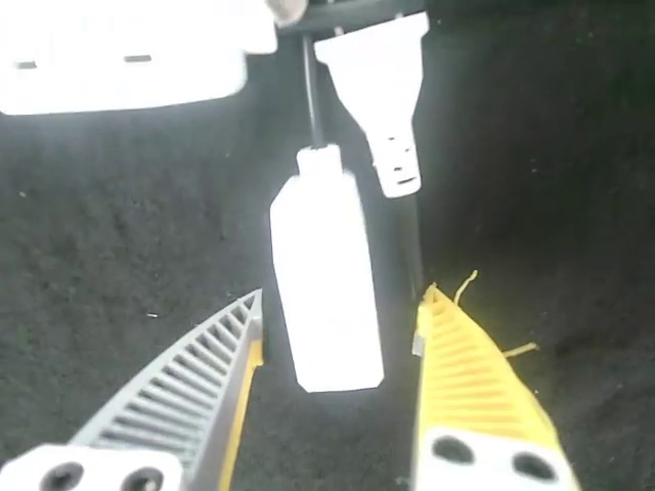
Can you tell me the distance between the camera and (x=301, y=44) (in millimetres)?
104

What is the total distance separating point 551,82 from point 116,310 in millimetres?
130

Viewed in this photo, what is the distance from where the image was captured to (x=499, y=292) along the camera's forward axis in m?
0.131

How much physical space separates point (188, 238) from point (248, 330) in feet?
0.119

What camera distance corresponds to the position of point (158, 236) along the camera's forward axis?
127 mm

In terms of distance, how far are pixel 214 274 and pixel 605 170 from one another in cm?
10.5

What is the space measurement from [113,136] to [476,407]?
10.4 centimetres

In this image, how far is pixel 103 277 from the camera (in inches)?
5.24

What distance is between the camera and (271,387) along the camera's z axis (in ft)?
0.481

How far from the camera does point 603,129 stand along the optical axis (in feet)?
0.369

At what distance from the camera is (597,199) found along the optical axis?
120 millimetres

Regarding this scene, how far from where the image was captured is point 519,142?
4.50 inches

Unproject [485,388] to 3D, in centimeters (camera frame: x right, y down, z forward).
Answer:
(3.2, 2.8, 8.9)

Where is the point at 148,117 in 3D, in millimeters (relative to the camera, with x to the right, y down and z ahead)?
(-41, -30, 116)

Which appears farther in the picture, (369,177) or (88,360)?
(88,360)

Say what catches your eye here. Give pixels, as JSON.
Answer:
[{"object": "outlet block", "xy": [124, 61]}, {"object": "white plug", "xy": [322, 257]}]

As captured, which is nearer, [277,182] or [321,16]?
[321,16]

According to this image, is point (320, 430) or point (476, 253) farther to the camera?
point (320, 430)
